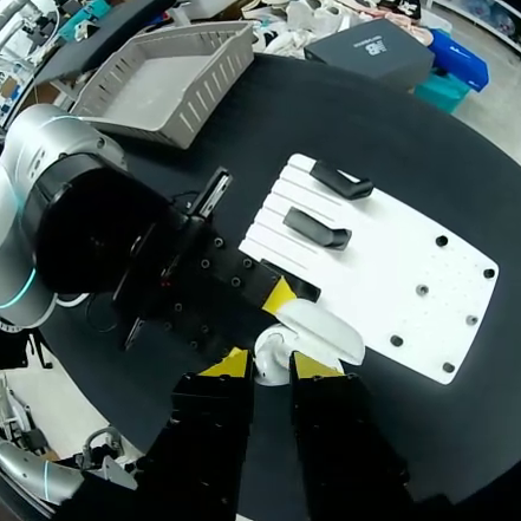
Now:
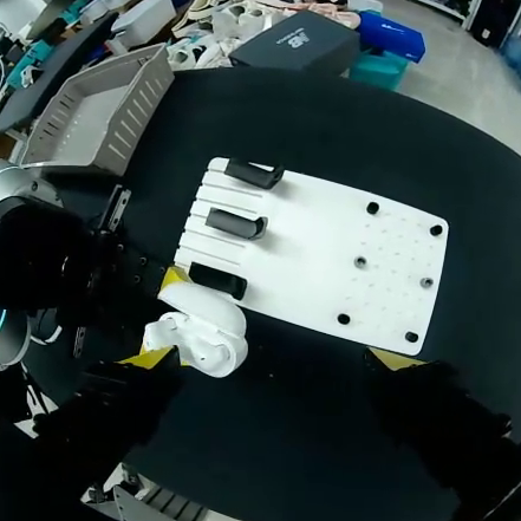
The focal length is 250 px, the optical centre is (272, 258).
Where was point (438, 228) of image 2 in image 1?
[491, 272]
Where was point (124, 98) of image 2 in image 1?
[205, 69]
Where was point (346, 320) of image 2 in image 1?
[399, 343]
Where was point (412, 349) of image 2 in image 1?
[446, 378]
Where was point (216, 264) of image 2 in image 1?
[284, 264]
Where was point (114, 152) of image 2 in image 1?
[183, 123]
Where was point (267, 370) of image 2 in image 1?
hidden
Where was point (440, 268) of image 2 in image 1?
[484, 309]
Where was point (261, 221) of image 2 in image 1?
[345, 233]
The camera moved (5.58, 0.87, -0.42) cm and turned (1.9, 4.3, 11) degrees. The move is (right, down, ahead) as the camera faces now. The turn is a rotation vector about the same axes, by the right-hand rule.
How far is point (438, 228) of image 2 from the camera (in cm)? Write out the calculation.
Same point in image 1: (491, 272)
Lens distortion: too large to triangulate
Depth ≈ 23.1 cm
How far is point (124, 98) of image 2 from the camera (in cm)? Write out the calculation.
Same point in image 1: (205, 69)
Lens distortion: too large to triangulate
Depth ≈ 24.8 cm
